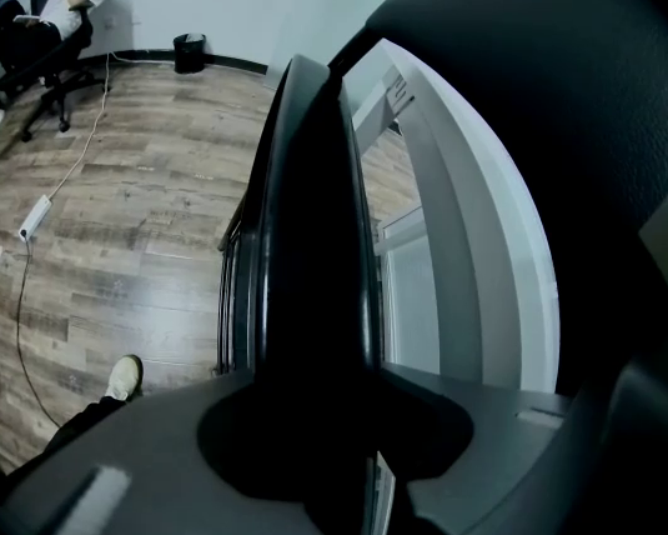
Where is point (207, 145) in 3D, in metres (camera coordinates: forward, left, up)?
(0.731, 0.621, 0.608)

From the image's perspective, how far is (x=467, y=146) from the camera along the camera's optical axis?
10.4 centimetres

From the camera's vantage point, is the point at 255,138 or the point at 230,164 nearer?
the point at 230,164

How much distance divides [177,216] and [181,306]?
0.364 meters

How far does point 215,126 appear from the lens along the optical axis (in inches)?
30.22

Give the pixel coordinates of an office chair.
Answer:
[51, 54]

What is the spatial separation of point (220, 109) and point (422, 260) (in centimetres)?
138.6

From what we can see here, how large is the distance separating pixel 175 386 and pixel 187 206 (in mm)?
706

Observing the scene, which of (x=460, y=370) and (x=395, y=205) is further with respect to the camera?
(x=395, y=205)

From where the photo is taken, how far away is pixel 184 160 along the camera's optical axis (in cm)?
66.5

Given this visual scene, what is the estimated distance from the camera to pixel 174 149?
64.5 centimetres

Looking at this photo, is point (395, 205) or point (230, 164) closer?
point (230, 164)

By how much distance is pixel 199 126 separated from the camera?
0.722 metres

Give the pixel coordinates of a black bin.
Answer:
(189, 51)

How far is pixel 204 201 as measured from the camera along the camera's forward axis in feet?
2.243

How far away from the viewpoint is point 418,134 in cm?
16.5

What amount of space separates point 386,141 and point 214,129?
1.344 m

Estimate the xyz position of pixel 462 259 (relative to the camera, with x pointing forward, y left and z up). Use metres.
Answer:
(0.113, -0.086, 0.006)

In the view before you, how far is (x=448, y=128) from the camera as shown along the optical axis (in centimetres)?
11.5
